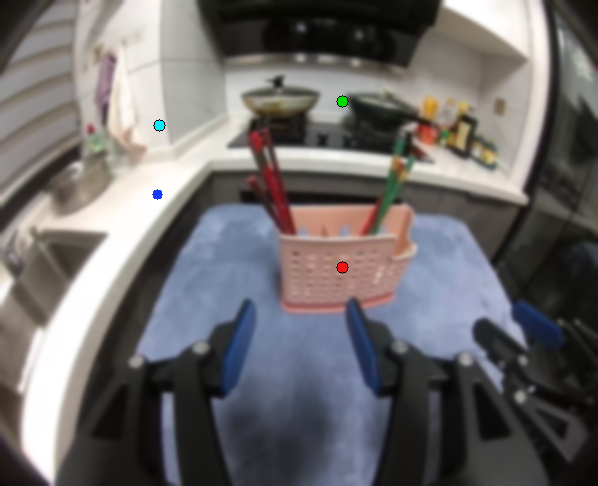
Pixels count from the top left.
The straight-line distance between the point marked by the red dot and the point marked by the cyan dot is 71.6 centimetres.
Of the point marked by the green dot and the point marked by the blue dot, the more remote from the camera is the point marked by the green dot.
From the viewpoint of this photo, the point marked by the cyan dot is 57.2 centimetres away.
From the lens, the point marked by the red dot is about 27.5 centimetres away.
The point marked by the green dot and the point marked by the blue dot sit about 98.9 centimetres from each other.
